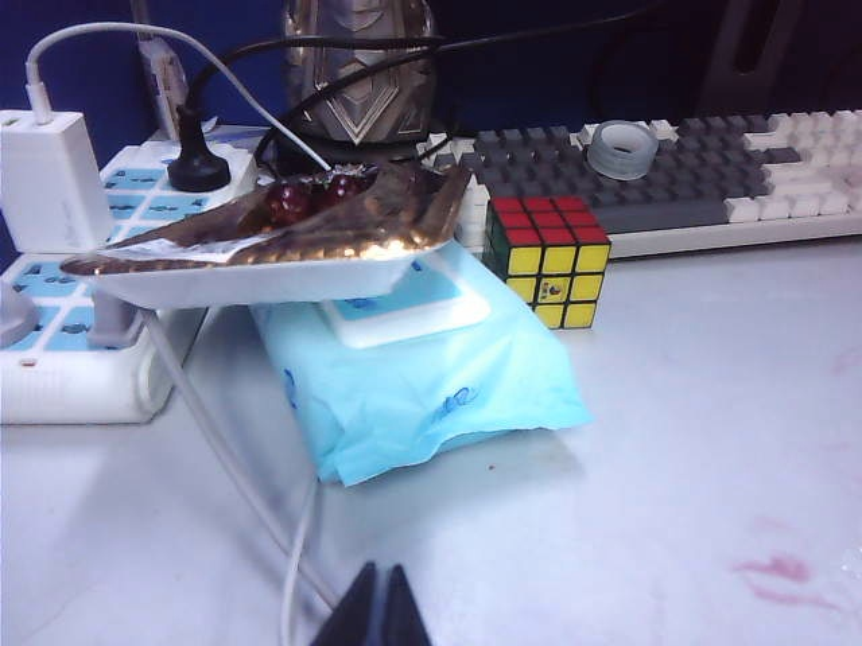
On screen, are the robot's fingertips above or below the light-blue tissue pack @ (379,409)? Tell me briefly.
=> In the shot, the robot's fingertips are below the light-blue tissue pack @ (379,409).
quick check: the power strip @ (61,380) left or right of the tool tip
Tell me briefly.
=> The power strip @ (61,380)? left.
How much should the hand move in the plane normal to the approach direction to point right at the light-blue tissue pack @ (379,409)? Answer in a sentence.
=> It's 1.7 cm to the left and 6.6 cm down.
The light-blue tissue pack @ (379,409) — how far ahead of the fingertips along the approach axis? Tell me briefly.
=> Approximately 12.9 cm.
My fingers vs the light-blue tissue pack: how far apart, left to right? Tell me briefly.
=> About 1.7 cm to the left.
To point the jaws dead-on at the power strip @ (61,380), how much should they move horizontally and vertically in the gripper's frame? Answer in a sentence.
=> To line the gripper up with the power strip @ (61,380) in its own frame, it should move 15.9 cm to the left and 7.2 cm down.
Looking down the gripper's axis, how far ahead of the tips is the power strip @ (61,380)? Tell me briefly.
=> Still 15.7 cm.
